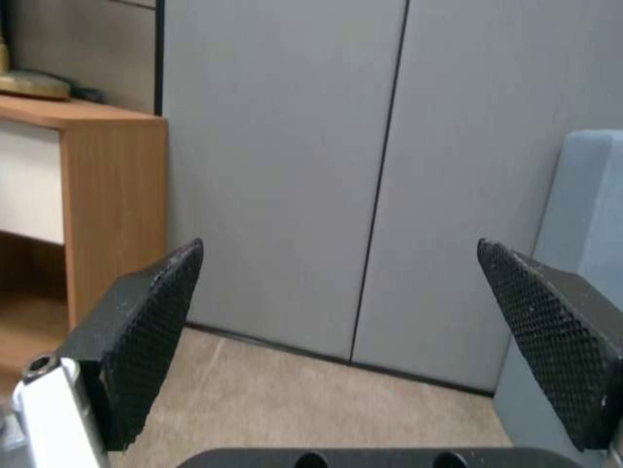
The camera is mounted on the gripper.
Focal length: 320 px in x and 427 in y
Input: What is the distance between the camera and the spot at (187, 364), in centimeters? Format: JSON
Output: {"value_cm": 80.5}
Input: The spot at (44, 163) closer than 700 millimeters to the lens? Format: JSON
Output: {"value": true}
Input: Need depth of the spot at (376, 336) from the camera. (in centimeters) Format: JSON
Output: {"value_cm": 89.6}
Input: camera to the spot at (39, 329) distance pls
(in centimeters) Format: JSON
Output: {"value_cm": 70.9}
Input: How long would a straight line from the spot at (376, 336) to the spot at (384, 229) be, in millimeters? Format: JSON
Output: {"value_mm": 242}
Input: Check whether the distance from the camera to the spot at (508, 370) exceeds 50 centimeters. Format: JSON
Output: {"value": true}
